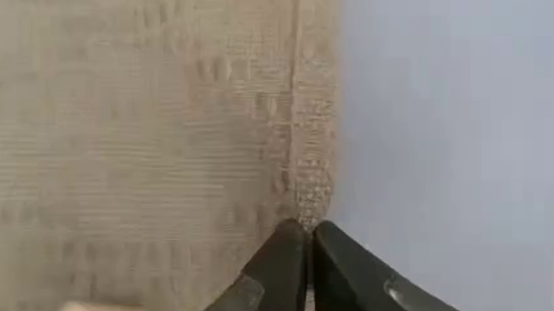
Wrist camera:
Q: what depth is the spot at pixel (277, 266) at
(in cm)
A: About 7.7 cm
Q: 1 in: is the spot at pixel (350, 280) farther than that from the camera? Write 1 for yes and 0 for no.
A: 1
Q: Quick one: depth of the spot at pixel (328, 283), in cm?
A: About 8.2 cm
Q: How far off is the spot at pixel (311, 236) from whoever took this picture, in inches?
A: About 3.8 in
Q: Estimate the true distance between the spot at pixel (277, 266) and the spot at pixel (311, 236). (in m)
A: About 0.022 m
